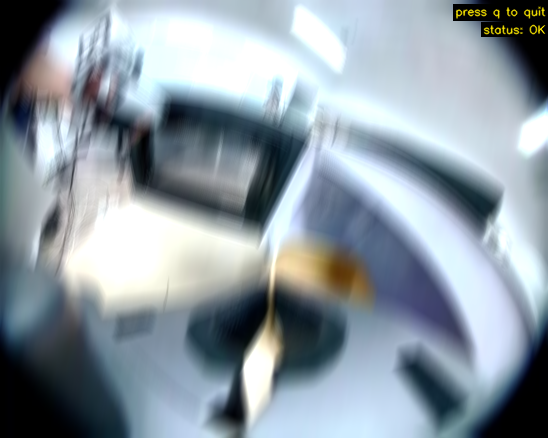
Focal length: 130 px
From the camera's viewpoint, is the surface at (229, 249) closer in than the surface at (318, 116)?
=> yes
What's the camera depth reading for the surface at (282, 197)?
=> Along the camera's viewing axis, the surface at (282, 197) is 24.2 cm out.
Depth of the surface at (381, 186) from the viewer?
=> In this image, the depth of the surface at (381, 186) is roughly 7.7 cm.
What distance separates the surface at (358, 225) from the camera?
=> The depth of the surface at (358, 225) is 33.1 cm.
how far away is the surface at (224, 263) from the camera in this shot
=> The range from the camera to the surface at (224, 263) is 24.3 cm.
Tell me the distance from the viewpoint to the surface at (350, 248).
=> The surface at (350, 248) lies at roughly 34.7 cm from the camera.
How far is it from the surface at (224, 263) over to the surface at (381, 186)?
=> Going straight from the surface at (224, 263) to the surface at (381, 186) covers 26.7 cm.
